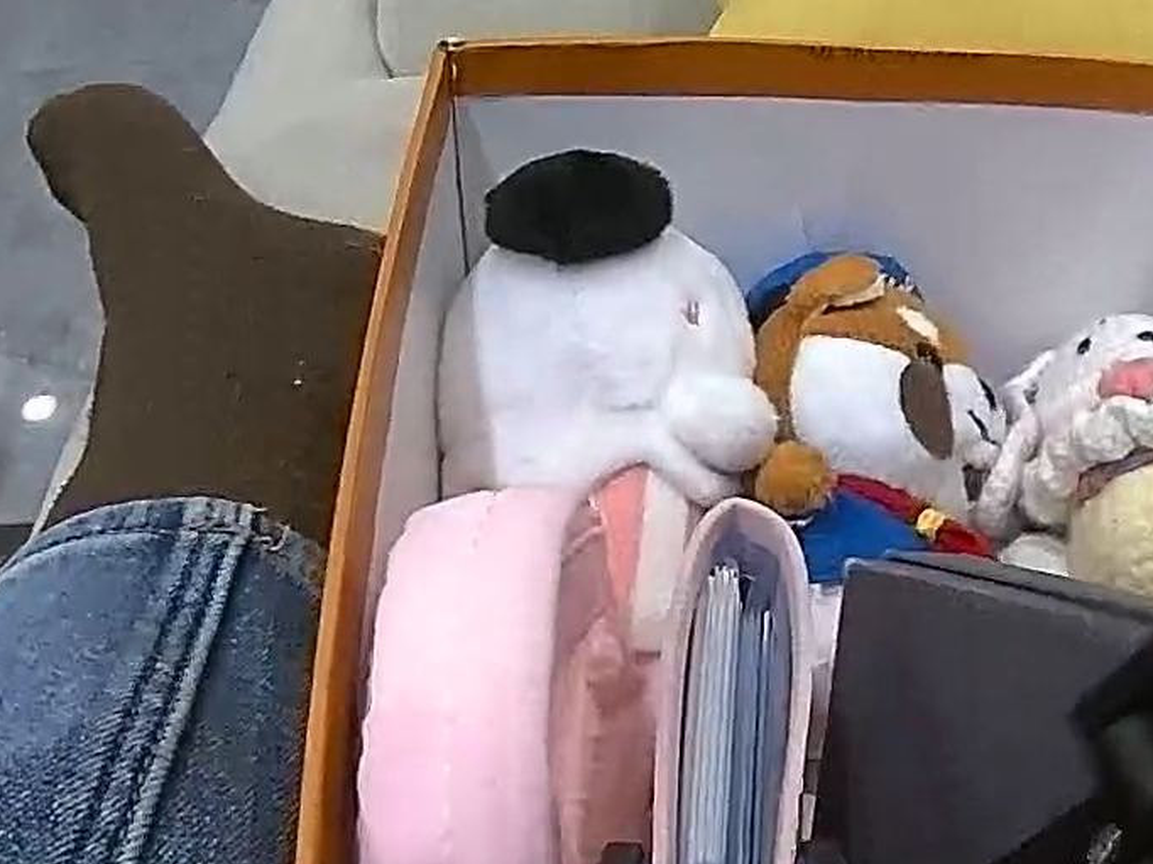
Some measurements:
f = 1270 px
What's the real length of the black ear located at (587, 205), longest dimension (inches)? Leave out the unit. 1.5
